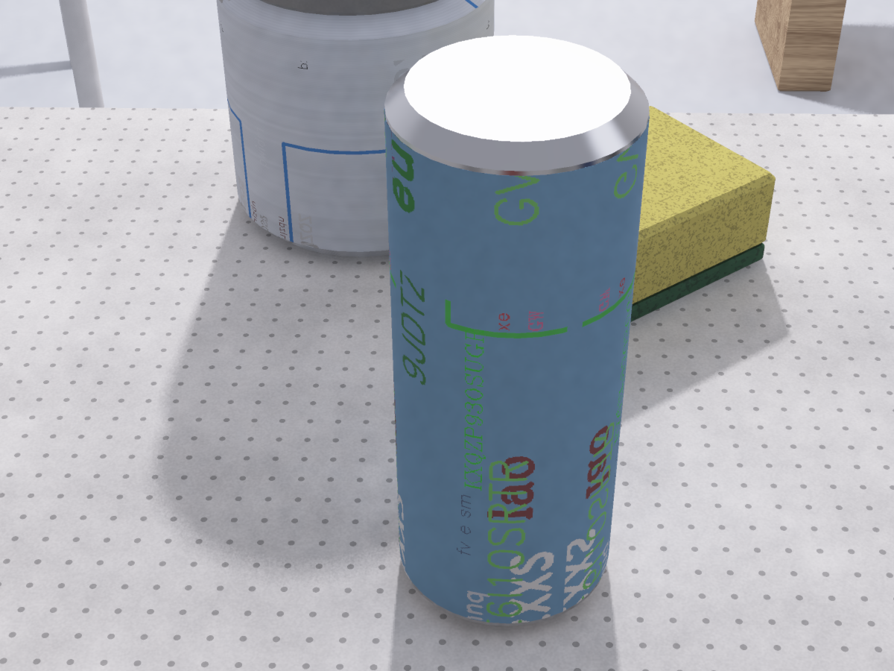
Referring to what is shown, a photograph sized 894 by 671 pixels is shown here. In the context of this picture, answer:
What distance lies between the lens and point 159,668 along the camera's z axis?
0.334m

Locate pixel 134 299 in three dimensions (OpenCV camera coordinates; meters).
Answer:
(-0.100, -0.012, 0.452)

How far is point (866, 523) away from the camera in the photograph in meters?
0.371

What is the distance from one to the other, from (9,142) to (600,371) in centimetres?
31.5

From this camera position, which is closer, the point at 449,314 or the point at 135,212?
the point at 449,314

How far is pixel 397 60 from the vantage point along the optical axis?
42.3 cm

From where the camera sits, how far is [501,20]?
2098mm

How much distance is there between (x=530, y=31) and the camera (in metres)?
2.068

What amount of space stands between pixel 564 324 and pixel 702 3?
1959 millimetres

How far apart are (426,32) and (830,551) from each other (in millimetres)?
189

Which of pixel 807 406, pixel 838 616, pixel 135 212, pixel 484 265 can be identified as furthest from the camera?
pixel 135 212

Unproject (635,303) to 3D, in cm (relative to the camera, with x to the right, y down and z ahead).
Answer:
(5.9, -1.0, 43.9)

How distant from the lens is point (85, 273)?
1.522ft

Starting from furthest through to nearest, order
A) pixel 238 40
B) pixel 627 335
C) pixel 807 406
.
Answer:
pixel 238 40, pixel 807 406, pixel 627 335

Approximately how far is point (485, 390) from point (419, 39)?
0.163m

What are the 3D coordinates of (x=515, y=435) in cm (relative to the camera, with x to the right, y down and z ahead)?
(1.5, 2.1, 30.1)

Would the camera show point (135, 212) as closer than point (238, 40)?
No

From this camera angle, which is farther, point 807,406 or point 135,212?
point 135,212

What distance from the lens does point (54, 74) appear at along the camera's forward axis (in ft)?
6.451

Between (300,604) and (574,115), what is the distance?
147 mm

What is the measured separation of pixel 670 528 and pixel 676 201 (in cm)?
11.3

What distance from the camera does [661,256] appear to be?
432 mm

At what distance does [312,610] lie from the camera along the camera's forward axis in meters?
0.348
